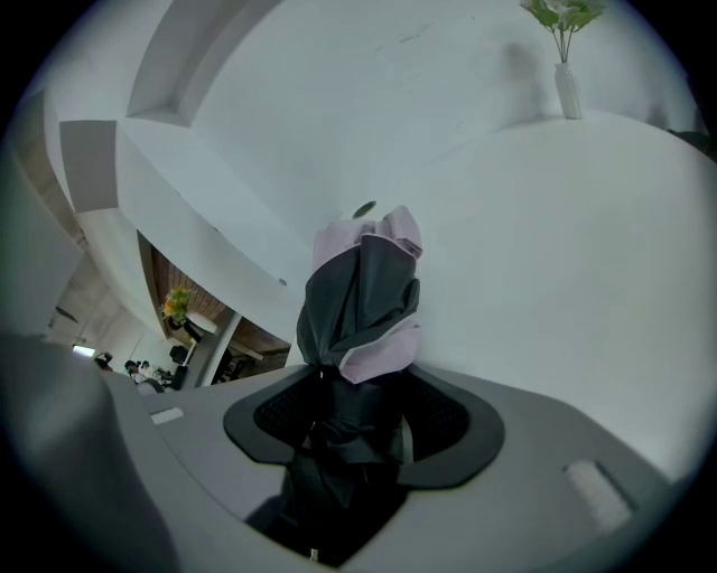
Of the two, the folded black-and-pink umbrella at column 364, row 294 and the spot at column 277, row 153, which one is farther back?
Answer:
The spot at column 277, row 153.
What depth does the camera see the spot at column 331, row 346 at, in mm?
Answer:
85 millimetres.
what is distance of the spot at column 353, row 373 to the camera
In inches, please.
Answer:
3.3 inches.
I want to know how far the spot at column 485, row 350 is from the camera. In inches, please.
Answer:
3.6 inches.
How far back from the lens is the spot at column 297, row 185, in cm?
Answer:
42.8 centimetres.
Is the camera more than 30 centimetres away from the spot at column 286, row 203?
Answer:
Yes.
